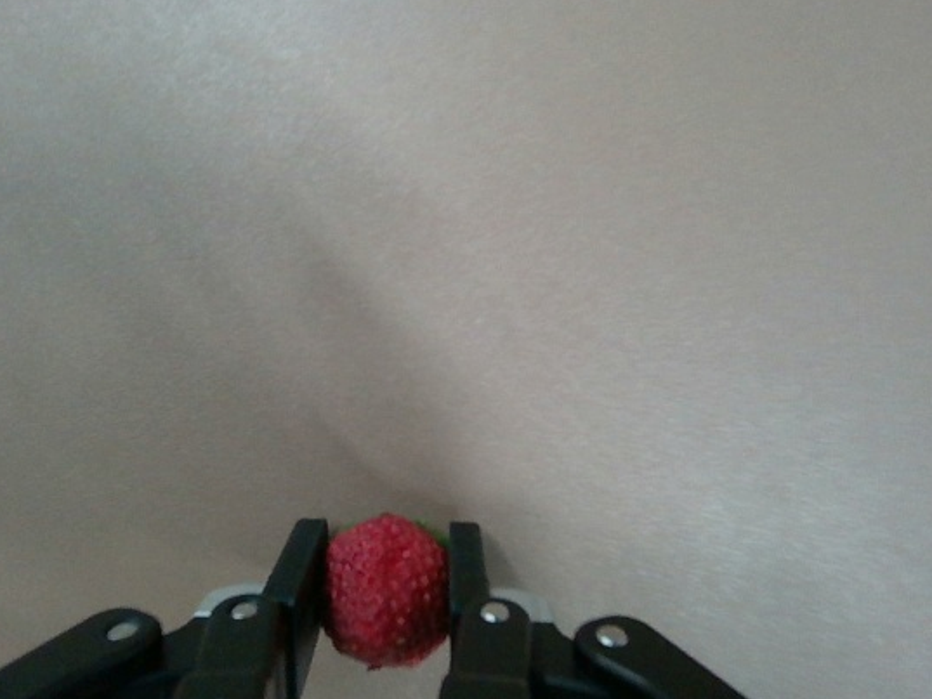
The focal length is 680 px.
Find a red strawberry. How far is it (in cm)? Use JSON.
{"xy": [386, 618], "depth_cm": 13.6}
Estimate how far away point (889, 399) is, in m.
0.16
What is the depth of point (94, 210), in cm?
16.2
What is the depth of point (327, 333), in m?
0.16
